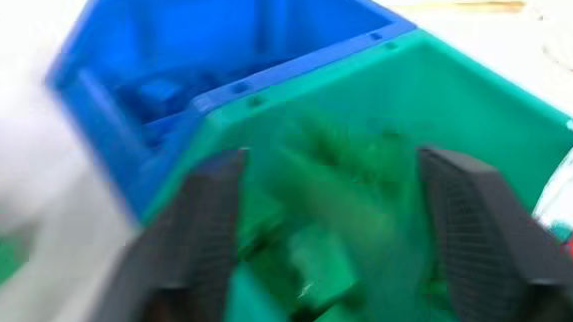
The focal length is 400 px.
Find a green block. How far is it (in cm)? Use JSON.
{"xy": [316, 253], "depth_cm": 16.4}
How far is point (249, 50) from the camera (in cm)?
28.4
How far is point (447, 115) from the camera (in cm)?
21.5
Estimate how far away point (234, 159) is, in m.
0.088
